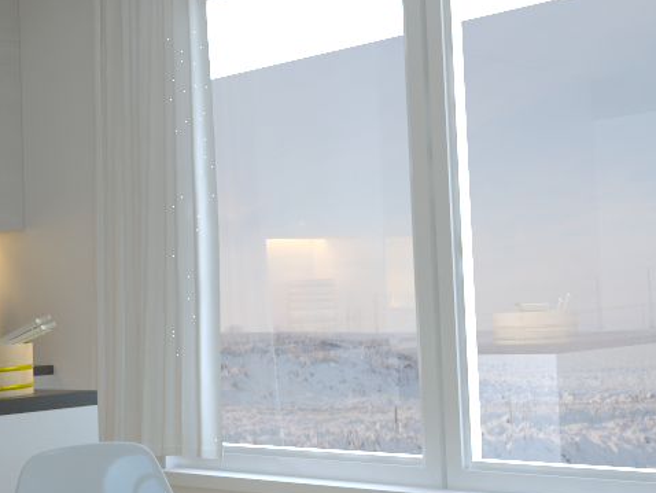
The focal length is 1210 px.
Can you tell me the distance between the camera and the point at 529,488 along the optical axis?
3699 millimetres

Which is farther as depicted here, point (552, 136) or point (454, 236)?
point (454, 236)

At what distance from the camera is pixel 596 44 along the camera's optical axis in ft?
11.7

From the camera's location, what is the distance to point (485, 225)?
3.86 metres

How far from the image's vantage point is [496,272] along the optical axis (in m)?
3.83

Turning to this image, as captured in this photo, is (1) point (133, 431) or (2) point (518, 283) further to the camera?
(1) point (133, 431)

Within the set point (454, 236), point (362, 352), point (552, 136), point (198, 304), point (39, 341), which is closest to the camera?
point (552, 136)

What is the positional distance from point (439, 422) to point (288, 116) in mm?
1294

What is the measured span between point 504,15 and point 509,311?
0.94 m

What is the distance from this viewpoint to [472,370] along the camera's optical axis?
3895 mm

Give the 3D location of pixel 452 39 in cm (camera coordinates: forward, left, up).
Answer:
(394, -41, 68)

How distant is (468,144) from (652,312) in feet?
2.79

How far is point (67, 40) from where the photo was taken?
17.5 feet

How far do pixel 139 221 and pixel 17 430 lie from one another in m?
1.69

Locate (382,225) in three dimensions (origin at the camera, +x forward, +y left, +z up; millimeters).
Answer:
(4175, -187, 71)

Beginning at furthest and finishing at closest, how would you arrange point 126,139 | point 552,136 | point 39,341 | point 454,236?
1. point 39,341
2. point 126,139
3. point 454,236
4. point 552,136

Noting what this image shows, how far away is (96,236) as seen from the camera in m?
5.05

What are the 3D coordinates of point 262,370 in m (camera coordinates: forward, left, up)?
(4.60, 0.24, -0.46)

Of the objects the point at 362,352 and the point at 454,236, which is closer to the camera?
the point at 454,236

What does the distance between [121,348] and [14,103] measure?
138 cm

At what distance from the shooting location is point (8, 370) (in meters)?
3.32

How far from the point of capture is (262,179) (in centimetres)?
460

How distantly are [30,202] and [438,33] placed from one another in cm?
235
